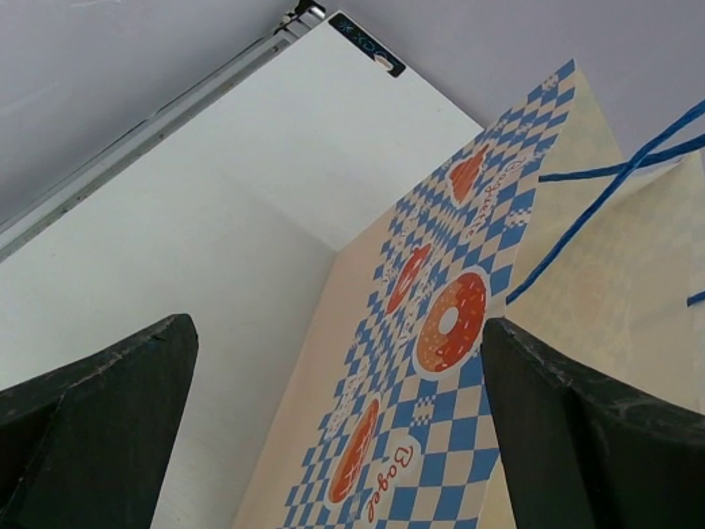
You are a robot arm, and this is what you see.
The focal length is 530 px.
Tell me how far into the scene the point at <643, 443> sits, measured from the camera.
6.5 cm.
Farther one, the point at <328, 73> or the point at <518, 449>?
The point at <328, 73>.
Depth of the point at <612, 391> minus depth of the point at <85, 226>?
-33.5 cm.
